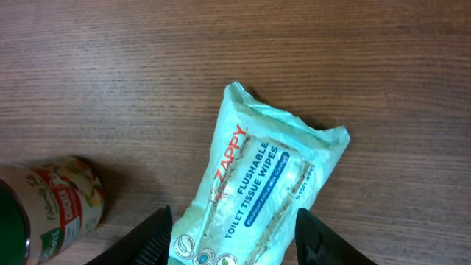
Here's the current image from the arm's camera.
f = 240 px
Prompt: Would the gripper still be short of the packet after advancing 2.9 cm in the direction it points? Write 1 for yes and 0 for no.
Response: 1

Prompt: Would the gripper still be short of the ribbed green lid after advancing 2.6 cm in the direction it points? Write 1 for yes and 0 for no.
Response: 0

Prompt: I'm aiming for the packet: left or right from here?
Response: right

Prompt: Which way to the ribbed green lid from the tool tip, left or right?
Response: left

